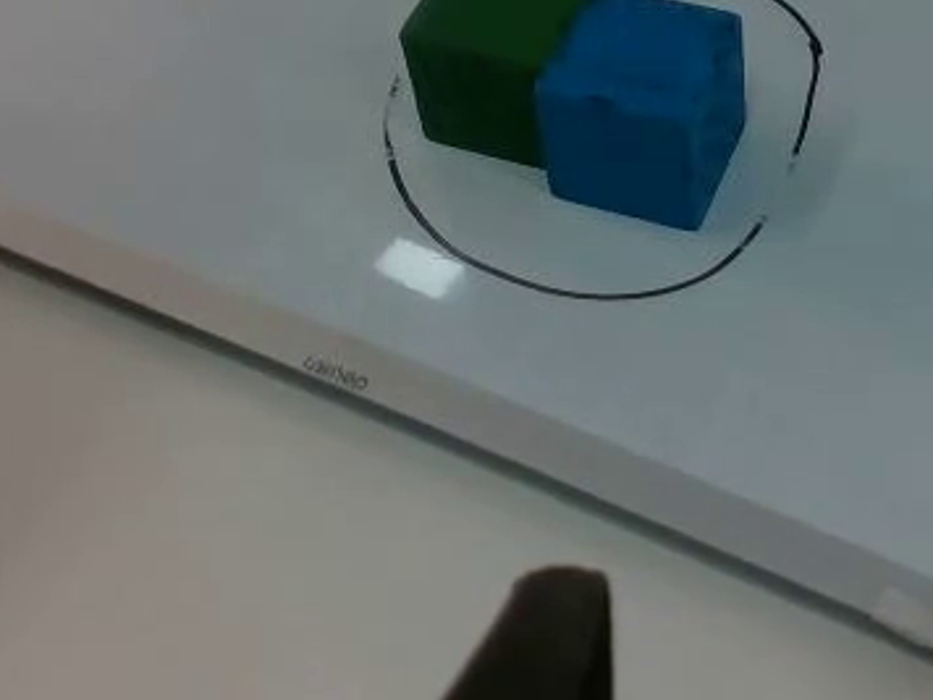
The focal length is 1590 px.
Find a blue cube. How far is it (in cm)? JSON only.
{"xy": [643, 87], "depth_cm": 46.4}
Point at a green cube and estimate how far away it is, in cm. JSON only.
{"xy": [504, 1], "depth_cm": 49.7}
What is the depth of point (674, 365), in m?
0.47
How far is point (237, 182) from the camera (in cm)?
52.3
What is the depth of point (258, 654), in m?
0.41
